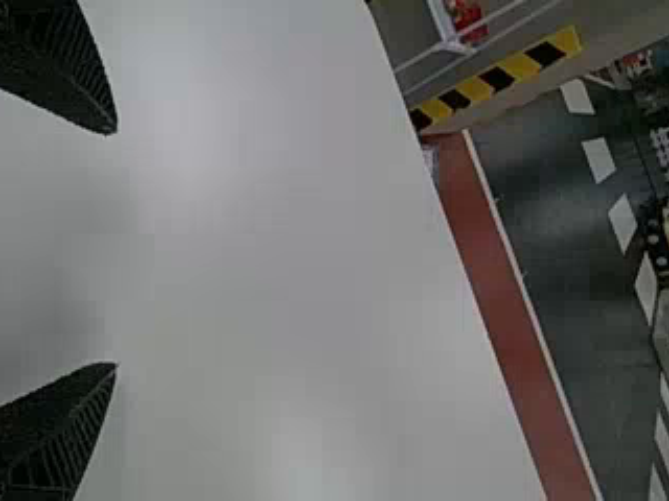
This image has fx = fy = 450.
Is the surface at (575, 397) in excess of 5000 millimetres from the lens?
No
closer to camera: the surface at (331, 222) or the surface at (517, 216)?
The surface at (331, 222)
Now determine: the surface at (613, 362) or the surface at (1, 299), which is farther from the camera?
The surface at (613, 362)
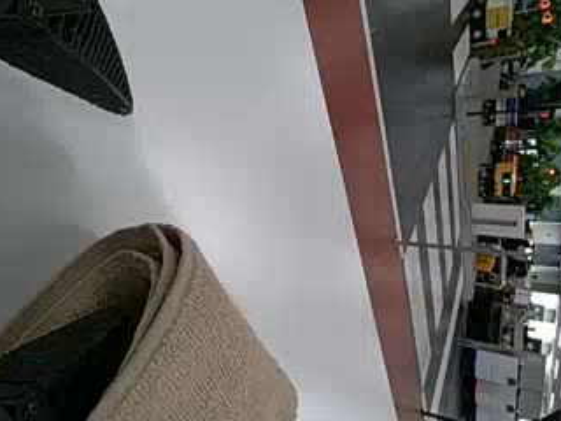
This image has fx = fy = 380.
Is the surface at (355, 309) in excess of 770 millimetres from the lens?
No
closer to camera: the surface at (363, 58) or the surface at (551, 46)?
The surface at (363, 58)
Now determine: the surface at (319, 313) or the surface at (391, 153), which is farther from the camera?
The surface at (391, 153)
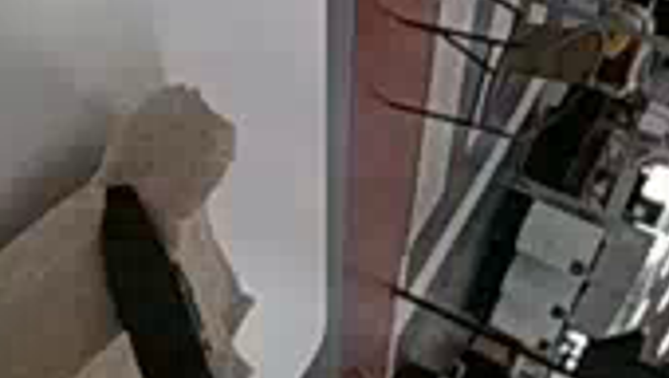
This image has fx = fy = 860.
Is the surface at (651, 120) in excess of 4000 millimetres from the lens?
Yes
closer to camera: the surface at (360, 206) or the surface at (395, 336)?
The surface at (360, 206)
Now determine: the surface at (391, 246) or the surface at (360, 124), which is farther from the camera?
The surface at (391, 246)
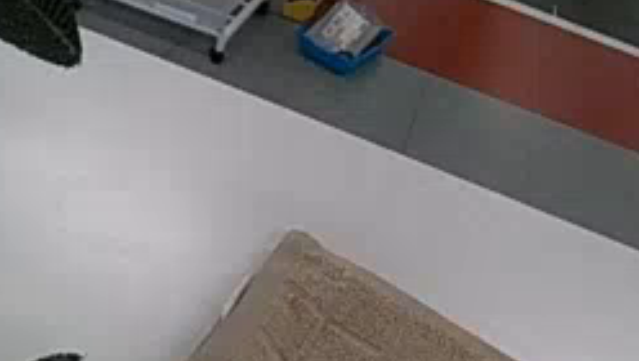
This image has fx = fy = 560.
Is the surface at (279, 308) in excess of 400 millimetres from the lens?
No
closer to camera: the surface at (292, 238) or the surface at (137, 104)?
The surface at (292, 238)
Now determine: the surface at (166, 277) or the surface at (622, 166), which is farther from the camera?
The surface at (622, 166)
